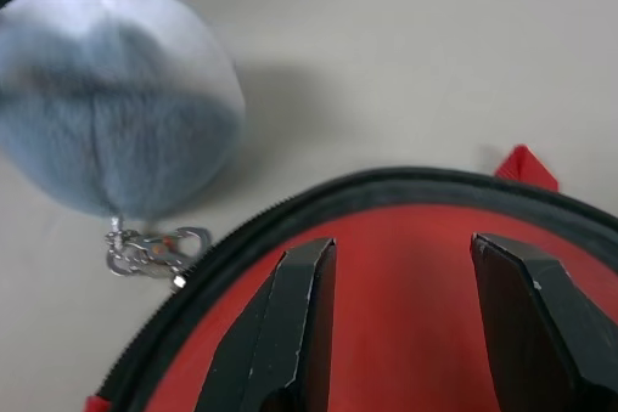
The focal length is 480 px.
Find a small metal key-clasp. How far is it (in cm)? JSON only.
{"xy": [147, 252], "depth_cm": 16.3}
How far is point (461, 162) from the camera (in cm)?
17.3
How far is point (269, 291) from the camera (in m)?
0.07
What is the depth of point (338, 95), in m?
0.20
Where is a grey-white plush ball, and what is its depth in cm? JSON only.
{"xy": [110, 91], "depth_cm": 12.7}
